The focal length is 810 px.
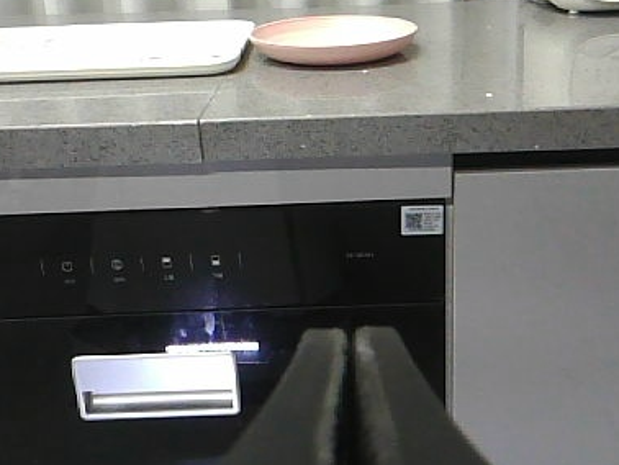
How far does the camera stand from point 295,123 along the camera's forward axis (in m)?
0.708

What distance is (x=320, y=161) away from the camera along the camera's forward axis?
0.732 m

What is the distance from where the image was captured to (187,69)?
0.859 metres

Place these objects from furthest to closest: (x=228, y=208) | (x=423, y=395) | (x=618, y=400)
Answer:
(x=618, y=400) → (x=228, y=208) → (x=423, y=395)

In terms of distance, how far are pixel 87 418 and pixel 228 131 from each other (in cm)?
35.4

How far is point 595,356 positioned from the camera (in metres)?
0.806

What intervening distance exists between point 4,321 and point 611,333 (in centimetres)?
59.2

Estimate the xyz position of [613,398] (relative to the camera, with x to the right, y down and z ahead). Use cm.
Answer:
(30.8, 16.8, 82.7)

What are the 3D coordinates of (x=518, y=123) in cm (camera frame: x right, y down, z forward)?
(18.2, -9.5, 69.8)

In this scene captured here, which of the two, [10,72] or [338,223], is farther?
[10,72]

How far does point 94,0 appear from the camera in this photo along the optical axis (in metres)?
1.339

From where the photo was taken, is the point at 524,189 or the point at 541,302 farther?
the point at 541,302

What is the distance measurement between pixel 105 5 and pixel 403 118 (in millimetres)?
809

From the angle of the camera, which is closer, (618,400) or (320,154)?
(320,154)

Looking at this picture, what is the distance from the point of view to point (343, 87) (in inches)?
31.19

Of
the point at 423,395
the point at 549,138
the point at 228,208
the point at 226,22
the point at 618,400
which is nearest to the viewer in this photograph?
the point at 423,395

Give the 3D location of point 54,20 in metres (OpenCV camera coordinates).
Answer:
(-0.388, -0.325, 1.257)

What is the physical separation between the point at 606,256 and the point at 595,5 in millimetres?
467

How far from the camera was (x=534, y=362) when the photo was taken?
0.814 meters

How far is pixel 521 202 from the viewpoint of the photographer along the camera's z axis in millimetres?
740

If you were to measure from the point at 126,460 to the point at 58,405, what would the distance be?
0.095m

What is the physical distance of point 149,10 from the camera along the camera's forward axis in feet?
4.322

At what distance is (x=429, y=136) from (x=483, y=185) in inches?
2.89
